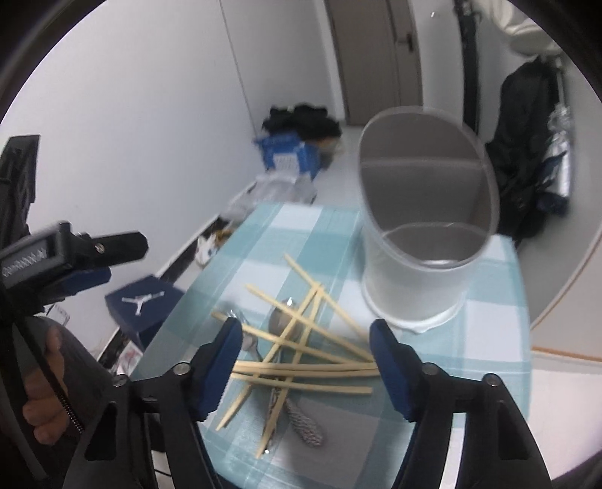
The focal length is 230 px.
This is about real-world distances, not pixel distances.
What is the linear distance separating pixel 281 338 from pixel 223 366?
0.141 metres

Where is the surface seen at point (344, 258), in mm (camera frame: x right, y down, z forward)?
(46, -3, 292)

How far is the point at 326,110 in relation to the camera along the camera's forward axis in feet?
4.737

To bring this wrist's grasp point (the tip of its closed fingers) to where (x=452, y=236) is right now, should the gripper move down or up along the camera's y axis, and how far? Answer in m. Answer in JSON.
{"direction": "up", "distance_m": 0.055}

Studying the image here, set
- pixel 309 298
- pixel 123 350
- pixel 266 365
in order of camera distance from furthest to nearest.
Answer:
pixel 123 350 > pixel 309 298 > pixel 266 365

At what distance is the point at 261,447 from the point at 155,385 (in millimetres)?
139

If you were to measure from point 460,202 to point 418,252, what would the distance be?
0.064m

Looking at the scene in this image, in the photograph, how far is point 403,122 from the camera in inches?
6.29

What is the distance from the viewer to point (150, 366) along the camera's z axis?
8.60 inches

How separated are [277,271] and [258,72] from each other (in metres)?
1.412

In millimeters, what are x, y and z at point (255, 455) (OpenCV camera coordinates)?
(-46, 172, 148)

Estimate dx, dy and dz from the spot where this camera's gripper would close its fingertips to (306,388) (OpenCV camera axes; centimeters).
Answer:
(-0.2, 7.5, 5.3)

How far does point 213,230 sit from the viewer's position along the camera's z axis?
1098mm

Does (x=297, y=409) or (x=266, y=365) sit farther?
(x=266, y=365)

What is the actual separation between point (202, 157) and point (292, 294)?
3.197ft

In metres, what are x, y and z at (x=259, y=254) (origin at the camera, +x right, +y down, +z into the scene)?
(-0.067, -0.009, 0.324)

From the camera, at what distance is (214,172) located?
3.366 ft

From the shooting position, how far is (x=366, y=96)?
191.7 cm

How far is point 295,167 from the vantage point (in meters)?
1.304

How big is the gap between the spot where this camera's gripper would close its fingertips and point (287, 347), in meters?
0.107

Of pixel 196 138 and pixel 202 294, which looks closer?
pixel 202 294

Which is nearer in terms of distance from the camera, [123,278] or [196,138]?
[123,278]

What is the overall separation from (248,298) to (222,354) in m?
0.192

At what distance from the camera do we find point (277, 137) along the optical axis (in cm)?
113.5

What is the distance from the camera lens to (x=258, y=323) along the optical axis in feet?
0.813

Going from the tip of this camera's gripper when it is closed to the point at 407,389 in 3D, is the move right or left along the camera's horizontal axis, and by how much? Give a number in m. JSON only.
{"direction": "right", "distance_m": 0.032}

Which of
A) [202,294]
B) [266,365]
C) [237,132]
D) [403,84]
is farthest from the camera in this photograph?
[403,84]
